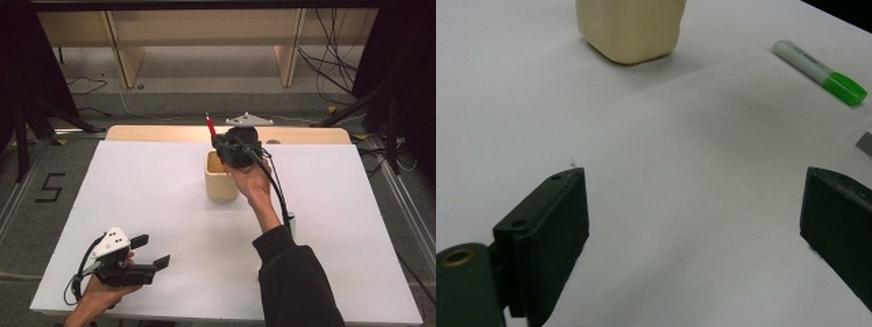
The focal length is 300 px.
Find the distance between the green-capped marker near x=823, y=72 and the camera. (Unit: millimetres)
314 millimetres

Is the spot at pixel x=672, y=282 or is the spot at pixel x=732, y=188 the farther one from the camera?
the spot at pixel x=732, y=188

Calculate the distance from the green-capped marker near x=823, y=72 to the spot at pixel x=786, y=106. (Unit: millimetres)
79 millimetres

